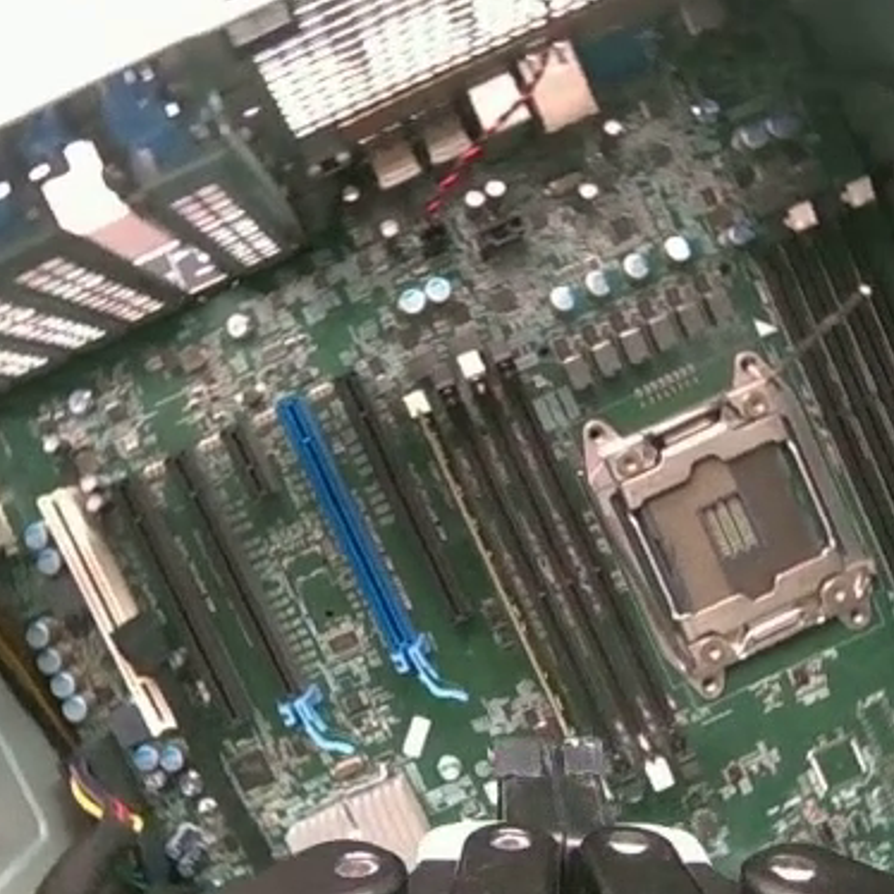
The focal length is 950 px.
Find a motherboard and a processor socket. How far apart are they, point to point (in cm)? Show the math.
Motherboard: pixel (591, 448), depth ≈ 32.0 cm
Processor socket: pixel (723, 515), depth ≈ 32.1 cm
Difference in the image plane ≈ 5.0 cm
Depth difference = 32.1 - 32.0 = 0.1 cm
Straight-line distance = √(difference in the image plane² + depth difference²) = √(5.0² + 0.1²) = 5.0 cm
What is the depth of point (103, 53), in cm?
16.3
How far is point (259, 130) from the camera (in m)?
0.26
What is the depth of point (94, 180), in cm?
20.6
